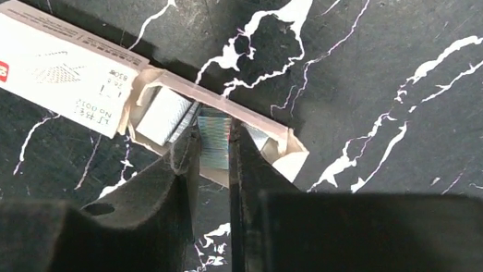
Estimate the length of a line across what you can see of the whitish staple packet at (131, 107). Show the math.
Real span ≈ 2.7 cm
Edge pixels: (120, 132), (151, 66)
Span in the image = √((151 - 120)² + (132 - 66)²) = 73 px
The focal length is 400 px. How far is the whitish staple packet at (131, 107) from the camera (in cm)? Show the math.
Distance = focal length · real span / span in the image = 400 · 2.7 / 73 = 14.8 cm
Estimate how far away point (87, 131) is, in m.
0.171
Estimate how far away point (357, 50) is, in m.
0.144
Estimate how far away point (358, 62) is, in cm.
14.6
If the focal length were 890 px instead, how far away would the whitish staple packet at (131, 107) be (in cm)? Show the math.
Distance = focal length · real span / span in the image = 890 · 2.7 / 73 = 32.9 cm
